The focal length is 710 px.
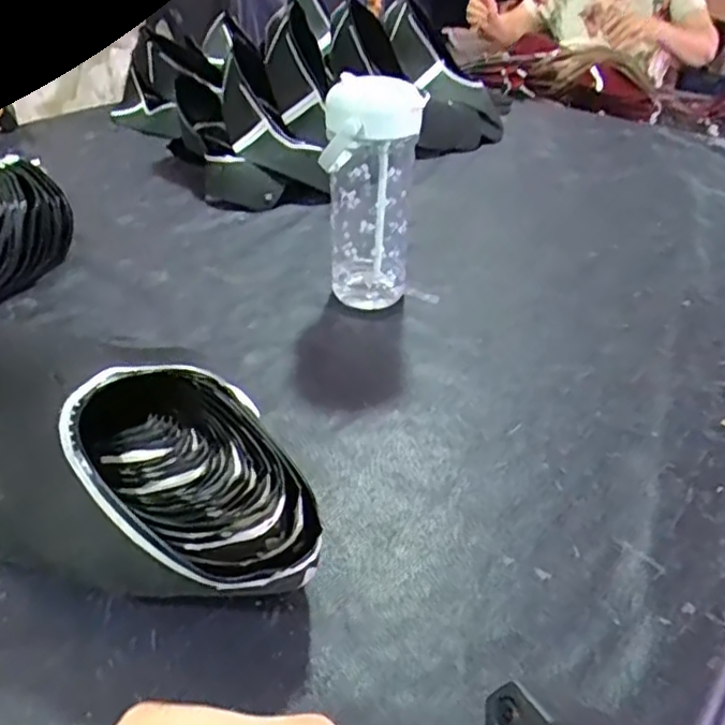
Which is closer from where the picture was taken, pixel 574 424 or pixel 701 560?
pixel 701 560

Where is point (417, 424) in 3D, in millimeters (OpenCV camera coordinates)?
(46, 51, 589)

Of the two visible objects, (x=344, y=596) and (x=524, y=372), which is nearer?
(x=344, y=596)

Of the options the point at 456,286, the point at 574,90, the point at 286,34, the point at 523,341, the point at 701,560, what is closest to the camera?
the point at 701,560

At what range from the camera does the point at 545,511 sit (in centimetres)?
50.7

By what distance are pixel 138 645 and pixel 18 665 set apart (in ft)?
0.21

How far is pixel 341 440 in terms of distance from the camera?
0.57 metres

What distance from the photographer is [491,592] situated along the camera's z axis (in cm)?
45.2

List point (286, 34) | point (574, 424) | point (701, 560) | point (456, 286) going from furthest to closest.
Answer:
point (286, 34) → point (456, 286) → point (574, 424) → point (701, 560)

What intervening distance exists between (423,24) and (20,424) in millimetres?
995

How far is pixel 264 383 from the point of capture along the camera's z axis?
2.049 feet

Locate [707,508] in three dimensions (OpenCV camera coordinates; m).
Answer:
(0.245, 0.104, 0.506)

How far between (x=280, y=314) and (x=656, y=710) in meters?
0.47

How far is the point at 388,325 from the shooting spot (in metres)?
0.71

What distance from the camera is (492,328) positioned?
702 mm

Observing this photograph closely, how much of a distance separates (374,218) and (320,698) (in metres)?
0.47

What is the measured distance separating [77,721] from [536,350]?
0.48 metres

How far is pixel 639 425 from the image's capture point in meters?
0.59

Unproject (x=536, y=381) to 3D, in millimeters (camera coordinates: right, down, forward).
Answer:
(156, 17, 636)

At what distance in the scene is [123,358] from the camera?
0.48 metres

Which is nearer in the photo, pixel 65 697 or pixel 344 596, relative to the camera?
pixel 65 697

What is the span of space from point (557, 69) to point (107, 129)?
2.791 feet

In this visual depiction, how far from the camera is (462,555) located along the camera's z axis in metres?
0.48
